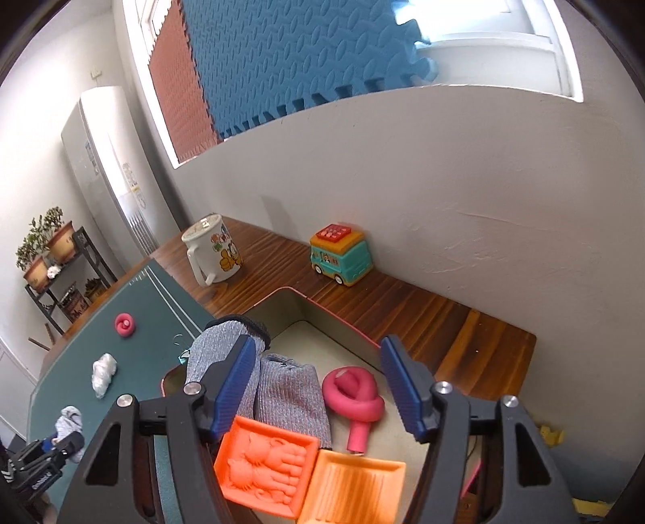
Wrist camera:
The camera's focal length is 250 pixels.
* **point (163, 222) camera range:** 127.0 cm.
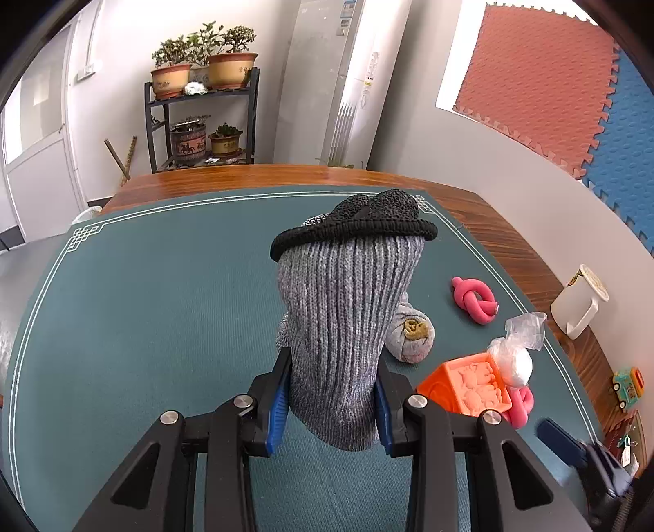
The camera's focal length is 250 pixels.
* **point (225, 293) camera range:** 24.1 cm.
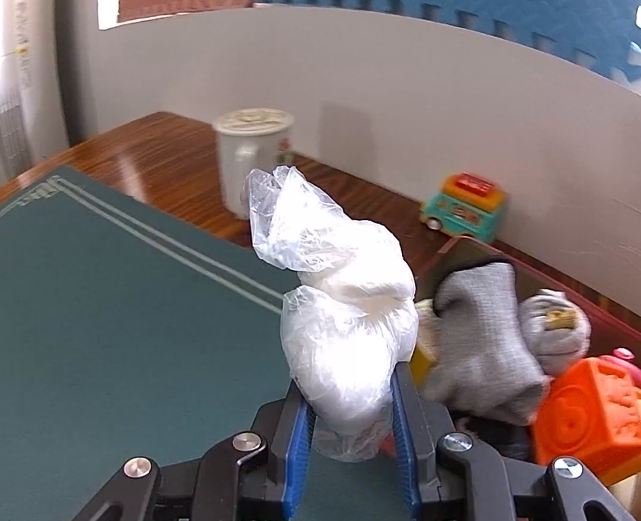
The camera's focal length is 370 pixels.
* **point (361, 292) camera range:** 10.7 cm.
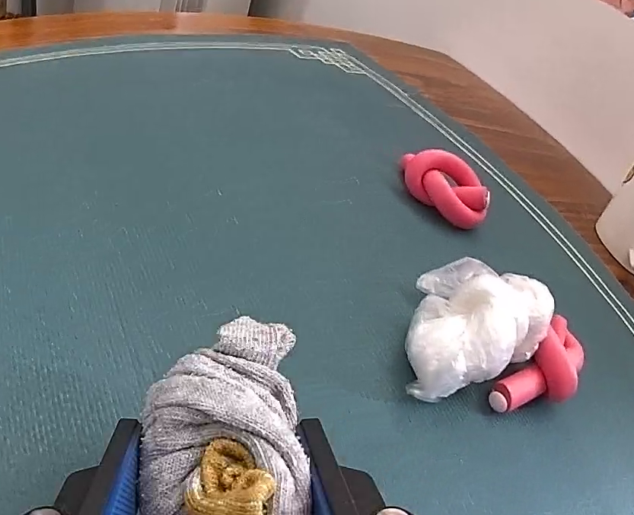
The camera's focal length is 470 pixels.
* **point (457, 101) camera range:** 55.0 cm.
